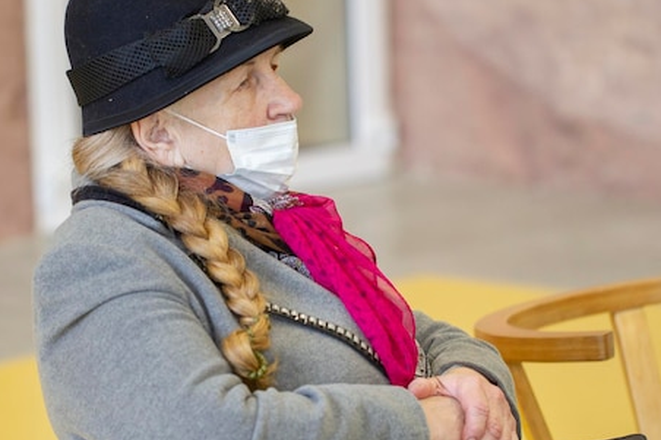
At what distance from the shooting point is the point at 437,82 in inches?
560

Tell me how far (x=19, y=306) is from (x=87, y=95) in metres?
6.77

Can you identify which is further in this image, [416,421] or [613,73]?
[613,73]

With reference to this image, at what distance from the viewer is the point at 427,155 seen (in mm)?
14460

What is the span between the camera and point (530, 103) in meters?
13.6

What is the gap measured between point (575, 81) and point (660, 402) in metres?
8.72

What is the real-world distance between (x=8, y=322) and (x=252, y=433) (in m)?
6.81

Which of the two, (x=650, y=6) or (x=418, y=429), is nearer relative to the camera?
(x=418, y=429)

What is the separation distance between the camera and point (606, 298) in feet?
15.2

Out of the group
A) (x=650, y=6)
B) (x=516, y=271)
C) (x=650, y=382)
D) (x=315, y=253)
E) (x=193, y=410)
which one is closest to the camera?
(x=193, y=410)

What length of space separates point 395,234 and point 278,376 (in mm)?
8467

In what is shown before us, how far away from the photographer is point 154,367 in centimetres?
325

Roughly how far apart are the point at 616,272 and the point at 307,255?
6.84 m

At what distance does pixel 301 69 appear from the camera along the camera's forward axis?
1386cm

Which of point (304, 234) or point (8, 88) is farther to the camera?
point (8, 88)

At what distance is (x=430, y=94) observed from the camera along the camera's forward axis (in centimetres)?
1430

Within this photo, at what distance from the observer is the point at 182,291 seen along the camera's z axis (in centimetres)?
342

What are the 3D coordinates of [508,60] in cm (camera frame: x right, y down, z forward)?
(84, -75, 1369)

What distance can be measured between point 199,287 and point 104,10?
378 millimetres

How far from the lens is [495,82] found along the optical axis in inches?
544

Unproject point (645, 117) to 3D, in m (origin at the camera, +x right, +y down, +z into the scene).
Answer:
(1.39, -0.45, 12.84)

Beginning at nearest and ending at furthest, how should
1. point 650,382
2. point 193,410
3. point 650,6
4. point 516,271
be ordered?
point 193,410 < point 650,382 < point 516,271 < point 650,6

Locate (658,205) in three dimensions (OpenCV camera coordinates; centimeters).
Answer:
(144, -6, 1277)
